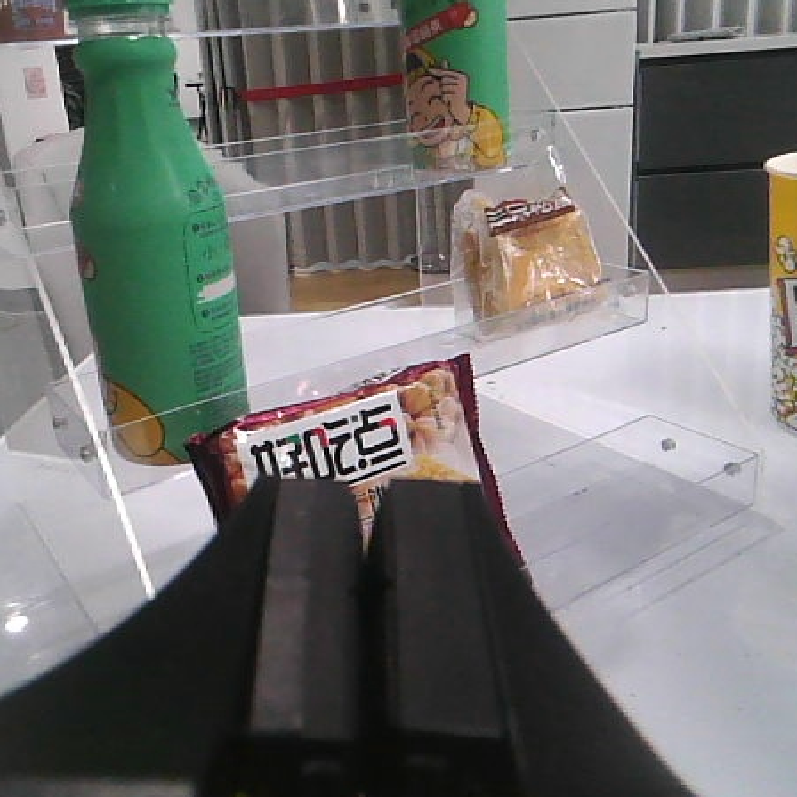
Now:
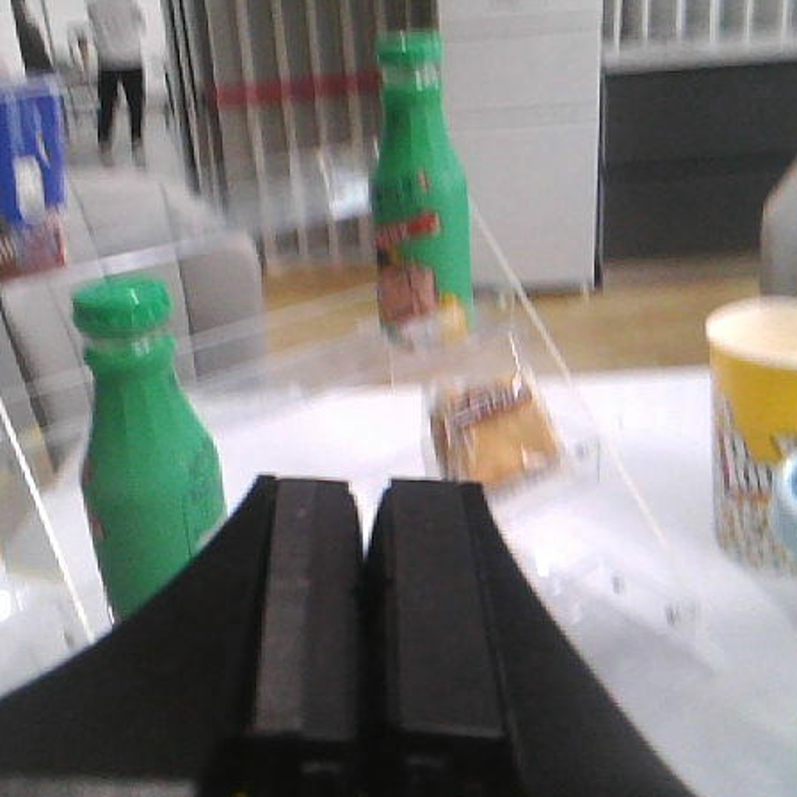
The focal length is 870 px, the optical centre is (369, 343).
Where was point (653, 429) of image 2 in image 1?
[701, 329]
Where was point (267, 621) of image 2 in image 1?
on the gripper
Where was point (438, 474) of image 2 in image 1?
[470, 313]
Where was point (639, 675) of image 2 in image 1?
[692, 526]
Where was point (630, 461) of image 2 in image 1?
[676, 354]
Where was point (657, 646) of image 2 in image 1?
[712, 502]
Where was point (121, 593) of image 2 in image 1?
[112, 349]
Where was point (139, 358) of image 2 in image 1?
[135, 48]
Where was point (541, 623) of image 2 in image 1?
on the gripper
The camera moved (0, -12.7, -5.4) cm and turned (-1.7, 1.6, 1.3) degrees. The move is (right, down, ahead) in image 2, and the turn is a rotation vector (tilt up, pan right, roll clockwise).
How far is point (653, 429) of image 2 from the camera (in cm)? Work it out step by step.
In image 1: (701, 329)
Lens distortion: small
Corrected for the turn = (701, 329) rotated by (1.7, -1.6, -1.3) degrees = (673, 296)
Disparity in y = 296 - 429 = -133 px
Pixels from centre = 296 - 343 = -47 px
Depth = (focal length · move down - pixels from centre · move ahead) / disparity = (870 · (-12.7) - (-47) · (-5.4)) / (-133) = (-11049 - 253.8) / (-133) = -11302.8 / (-133) = 85.0 cm
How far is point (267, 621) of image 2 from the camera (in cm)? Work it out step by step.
In image 1: it moves with the camera, so can't triangulate
Depth ≈ 8.4 cm
